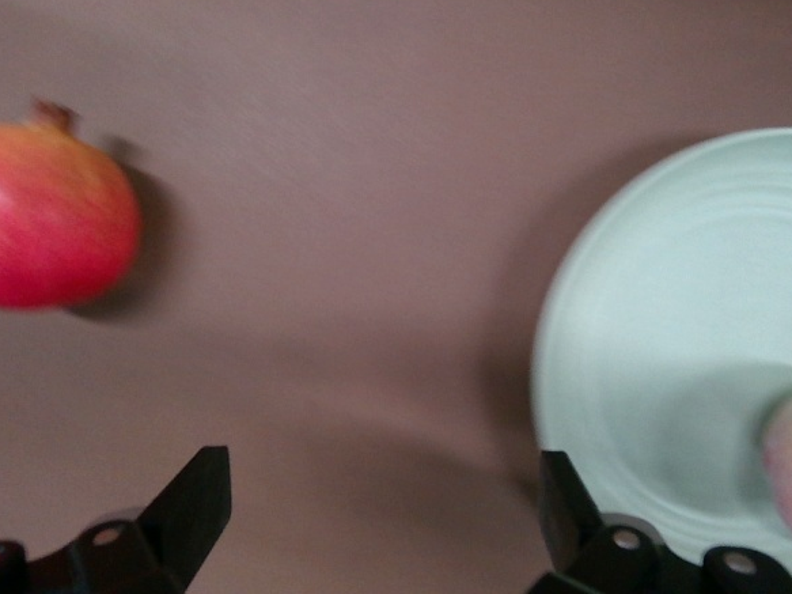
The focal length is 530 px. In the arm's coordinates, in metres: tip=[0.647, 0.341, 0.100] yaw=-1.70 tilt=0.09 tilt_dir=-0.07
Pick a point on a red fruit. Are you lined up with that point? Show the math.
Red fruit: pixel (63, 212)
Spot straight below the gripper: (402, 384)
Gap right in the picture ≈ -0.130 m
Gap up in the picture ≈ 0.083 m
Picture right, in the arm's axes = (cos(yaw), sin(yaw)) = (cos(-1.70), sin(-1.70)) = (-0.129, -0.992)
Picture up, in the arm's axes = (-sin(yaw), cos(yaw)) = (0.992, -0.129)
Move = gap right · picture right + gap up · picture up = -0.130 · (-0.129, -0.992) + 0.083 · (0.992, -0.129) = (0.099, 0.118) m
New position = tip + move = (0.647, 0.341) + (0.099, 0.118) = (0.746, 0.459) m
Length of the move = √(0.099² + 0.118²) = 0.154 m
Lined up (within 0.02 m)? 0.154 ≥ 0.02, so no
